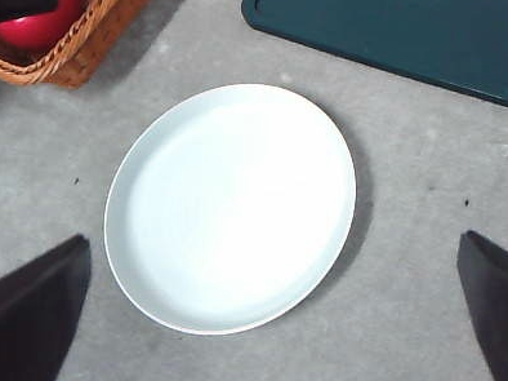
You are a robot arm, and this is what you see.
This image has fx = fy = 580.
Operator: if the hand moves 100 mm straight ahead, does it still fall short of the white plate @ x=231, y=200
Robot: Yes.
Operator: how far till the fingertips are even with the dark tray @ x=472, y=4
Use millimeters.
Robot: 346 mm.
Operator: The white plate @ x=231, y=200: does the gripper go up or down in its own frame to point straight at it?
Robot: Down.
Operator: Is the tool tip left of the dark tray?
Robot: Yes.
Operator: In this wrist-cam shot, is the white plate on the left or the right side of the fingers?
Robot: Left.
